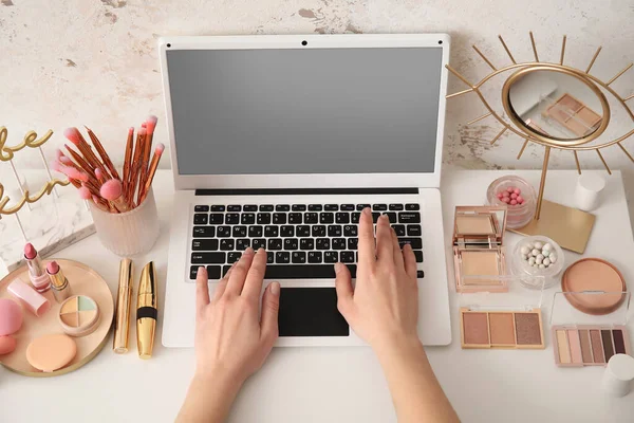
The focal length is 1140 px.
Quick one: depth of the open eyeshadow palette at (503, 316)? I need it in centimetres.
roughly 130.4 centimetres
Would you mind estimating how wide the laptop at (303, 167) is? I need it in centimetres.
roughly 33.9 centimetres
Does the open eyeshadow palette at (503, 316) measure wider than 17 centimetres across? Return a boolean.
false
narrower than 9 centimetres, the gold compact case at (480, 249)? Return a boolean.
true
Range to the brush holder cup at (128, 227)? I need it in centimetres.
roughly 130.8 centimetres
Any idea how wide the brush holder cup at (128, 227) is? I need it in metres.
roughly 0.070 metres
